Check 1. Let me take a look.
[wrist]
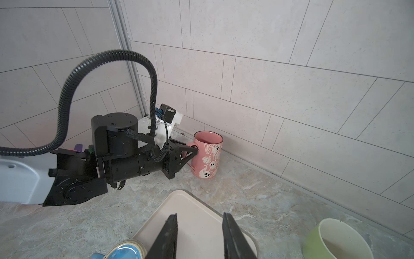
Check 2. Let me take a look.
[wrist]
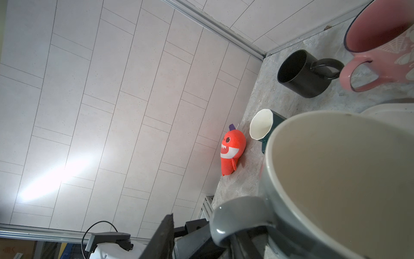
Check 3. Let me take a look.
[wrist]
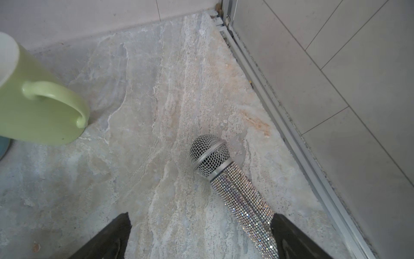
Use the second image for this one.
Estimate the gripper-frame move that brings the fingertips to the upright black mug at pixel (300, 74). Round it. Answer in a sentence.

9 inches to the right, 2 inches up and 12 inches forward to get there.

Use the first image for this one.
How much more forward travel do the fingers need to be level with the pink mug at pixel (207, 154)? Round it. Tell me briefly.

10 inches from the fingertips.

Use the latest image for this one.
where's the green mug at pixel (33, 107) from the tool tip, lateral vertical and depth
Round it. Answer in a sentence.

You'd move 7 inches to the left, 2 inches up and 3 inches forward.

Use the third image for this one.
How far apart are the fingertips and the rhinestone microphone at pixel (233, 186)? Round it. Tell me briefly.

3 inches.

